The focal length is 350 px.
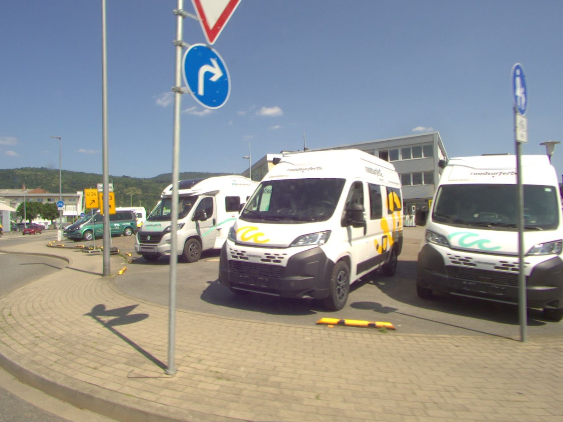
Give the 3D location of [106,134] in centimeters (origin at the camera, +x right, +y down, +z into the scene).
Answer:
(-443, -187, 856)

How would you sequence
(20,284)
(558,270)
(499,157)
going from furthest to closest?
(20,284)
(499,157)
(558,270)

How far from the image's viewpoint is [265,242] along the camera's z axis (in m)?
5.10

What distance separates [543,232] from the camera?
529 centimetres

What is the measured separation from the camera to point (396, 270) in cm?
839

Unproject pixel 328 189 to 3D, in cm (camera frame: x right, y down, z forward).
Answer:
(120, -52, 891)

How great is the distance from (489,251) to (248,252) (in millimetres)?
3553

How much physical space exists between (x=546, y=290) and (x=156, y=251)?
900cm

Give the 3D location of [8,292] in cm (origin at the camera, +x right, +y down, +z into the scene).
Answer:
(-549, 158, 666)

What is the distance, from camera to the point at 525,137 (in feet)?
14.0

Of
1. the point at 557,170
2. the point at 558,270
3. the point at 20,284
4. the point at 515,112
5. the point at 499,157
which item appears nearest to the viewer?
the point at 515,112

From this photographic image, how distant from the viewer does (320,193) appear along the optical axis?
9.16 meters

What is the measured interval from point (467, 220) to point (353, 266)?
209 cm

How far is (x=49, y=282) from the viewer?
7.77 m

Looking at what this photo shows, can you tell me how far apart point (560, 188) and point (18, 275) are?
42.0 ft

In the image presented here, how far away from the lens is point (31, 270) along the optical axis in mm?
10767

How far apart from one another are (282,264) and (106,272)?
5.65m

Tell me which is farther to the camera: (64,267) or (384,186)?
(64,267)

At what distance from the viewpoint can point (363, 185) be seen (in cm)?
618

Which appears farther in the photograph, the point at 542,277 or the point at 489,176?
the point at 489,176

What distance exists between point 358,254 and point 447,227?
60.0 inches

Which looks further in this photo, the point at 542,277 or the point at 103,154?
the point at 103,154

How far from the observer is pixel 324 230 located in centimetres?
507
